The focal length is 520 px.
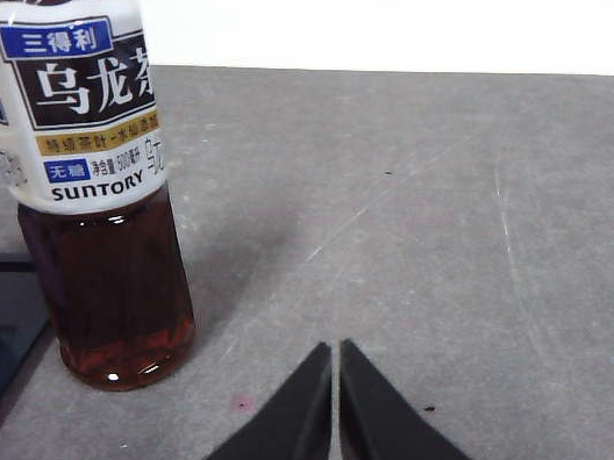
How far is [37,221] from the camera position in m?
0.21

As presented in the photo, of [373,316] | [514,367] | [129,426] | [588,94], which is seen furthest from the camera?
[588,94]

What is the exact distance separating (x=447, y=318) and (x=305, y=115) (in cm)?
31.5

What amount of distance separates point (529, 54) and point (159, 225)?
1.975 feet

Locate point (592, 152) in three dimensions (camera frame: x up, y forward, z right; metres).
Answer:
(0.073, 0.483, 0.268)

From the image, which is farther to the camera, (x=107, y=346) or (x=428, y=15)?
(x=428, y=15)

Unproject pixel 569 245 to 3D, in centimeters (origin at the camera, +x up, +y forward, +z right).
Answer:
(-1.1, 35.6, 18.1)

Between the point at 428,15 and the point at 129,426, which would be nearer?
the point at 129,426

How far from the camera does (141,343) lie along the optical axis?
0.25 m

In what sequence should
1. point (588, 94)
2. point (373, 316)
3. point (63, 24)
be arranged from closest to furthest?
point (63, 24) < point (373, 316) < point (588, 94)

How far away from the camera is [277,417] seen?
0.09m

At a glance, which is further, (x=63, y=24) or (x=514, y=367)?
(x=514, y=367)

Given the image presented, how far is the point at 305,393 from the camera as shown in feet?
0.31

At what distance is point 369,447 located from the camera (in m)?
0.08

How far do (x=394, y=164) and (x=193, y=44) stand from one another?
0.35 m

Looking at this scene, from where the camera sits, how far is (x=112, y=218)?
0.21 m

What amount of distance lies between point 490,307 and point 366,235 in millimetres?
100

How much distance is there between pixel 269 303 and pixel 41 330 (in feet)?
0.39

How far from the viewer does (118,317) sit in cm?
23.5

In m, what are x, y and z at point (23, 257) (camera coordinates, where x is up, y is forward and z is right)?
(-0.017, 0.334, -0.174)

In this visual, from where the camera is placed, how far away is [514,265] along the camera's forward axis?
0.34 m

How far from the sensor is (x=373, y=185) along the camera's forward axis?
1.398 feet

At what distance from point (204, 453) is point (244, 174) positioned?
255 mm
